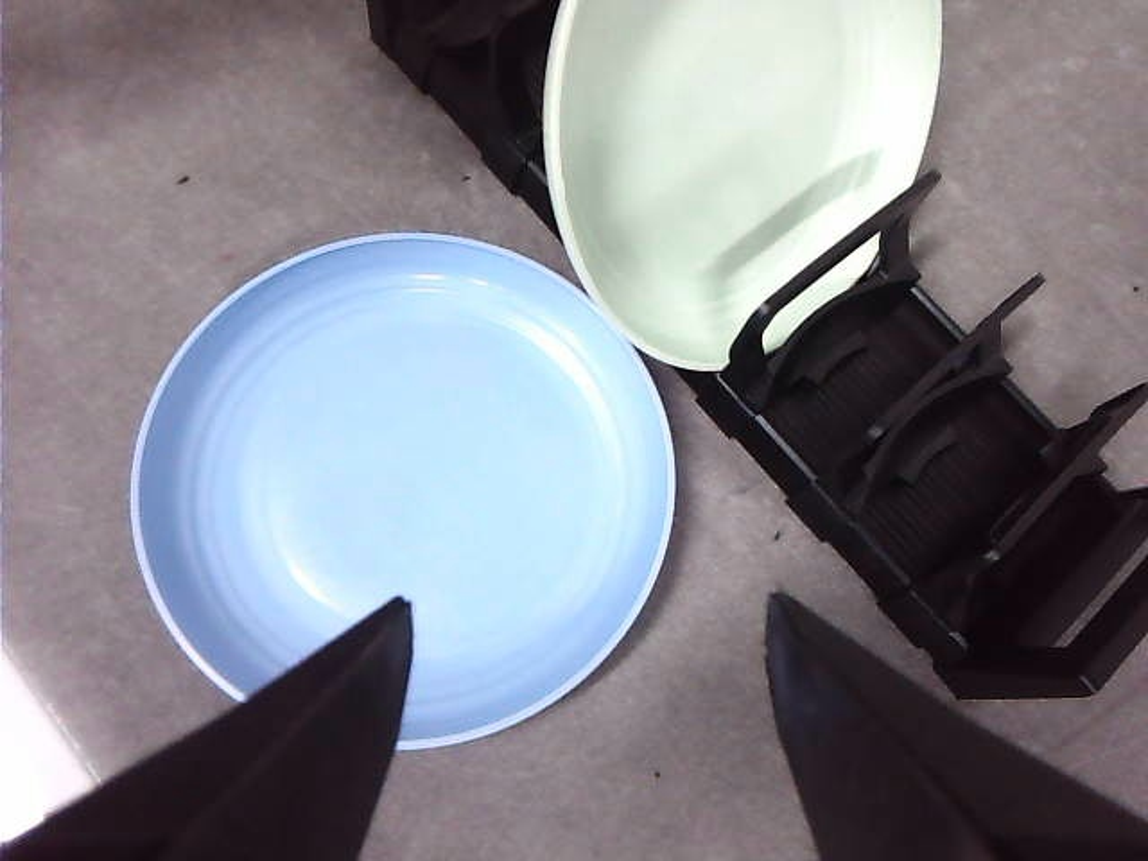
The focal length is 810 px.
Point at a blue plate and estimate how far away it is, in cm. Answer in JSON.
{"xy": [404, 487], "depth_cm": 32.3}
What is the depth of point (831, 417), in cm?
35.6
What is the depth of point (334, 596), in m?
0.308
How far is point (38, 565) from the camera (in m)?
0.300
